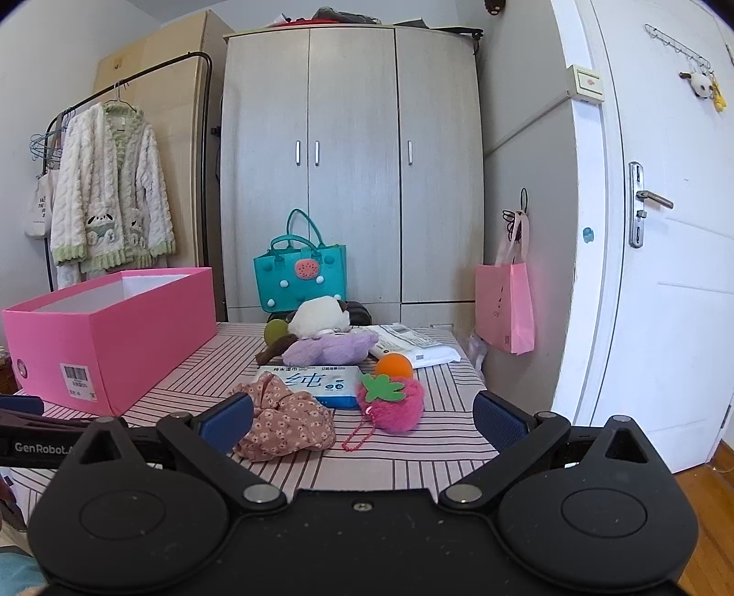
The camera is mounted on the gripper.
- depth of the spot at pixel column 429, row 330
- around 564 millimetres
- Of the spot at pixel column 311, row 329 and the spot at pixel column 505, row 253, which one is farther from the camera?
- the spot at pixel column 505, row 253
- Depth check: is the spot at pixel column 214, row 50 in front of the spot at pixel column 148, row 404 from the camera's point of view? Answer yes or no.
- no
- What is the distance between the camera and the spot at pixel column 146, row 260?
- around 1162 millimetres
- Is the spot at pixel column 435, row 174 at less than 600 millimetres from the camera? Answer yes or no.
- no
- Any idea how far the spot at pixel column 214, row 50 is from the spot at pixel column 311, row 329?
- around 1689 millimetres
